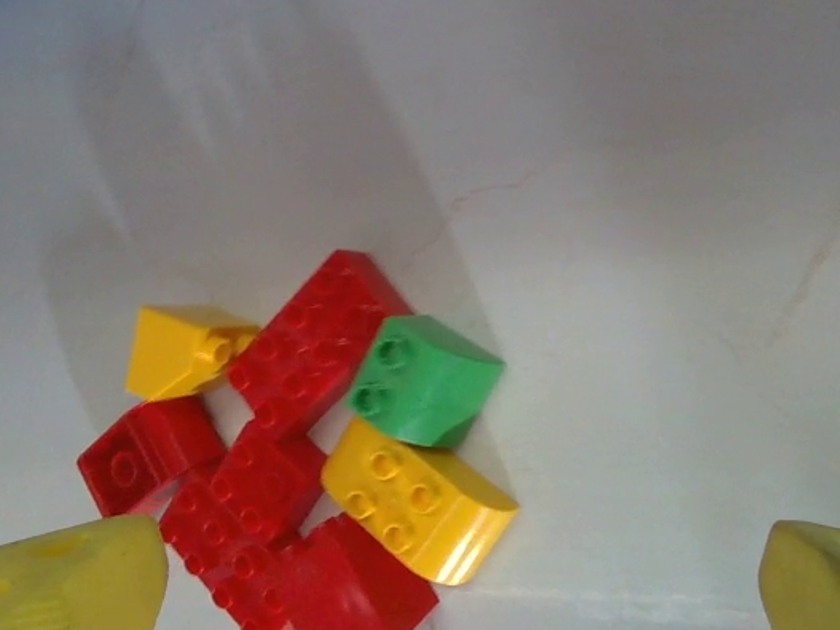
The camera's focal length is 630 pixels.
[request] To slide the yellow brick at (x=418, y=500) horizontally in the image until it touches the red lego at (x=163, y=437), which way does the yellow brick at (x=418, y=500) move, left or right?
[reply] Left.
[request] Pushing the red lego at (x=163, y=437) over toward the yellow brick at (x=418, y=500): right or left, camera view?
[reply] Right.
